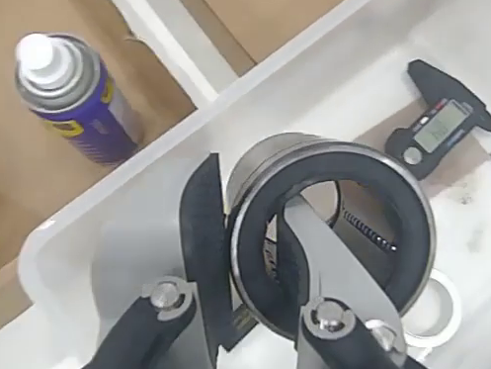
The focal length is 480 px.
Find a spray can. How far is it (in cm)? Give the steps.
Location: (66, 84)
Edge pixels: (42, 118), (109, 75)
Size in pixels = sqrt((109 - 42)**2 + (118 - 75)**2) = 80 px
True size ~ 3.9 cm
Distance from the camera = focal length * true size / size in pixels = 480 * 3.9 / 80 = 23.4 cm
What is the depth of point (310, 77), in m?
0.28
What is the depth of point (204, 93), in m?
0.33
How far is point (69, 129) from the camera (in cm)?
24.7
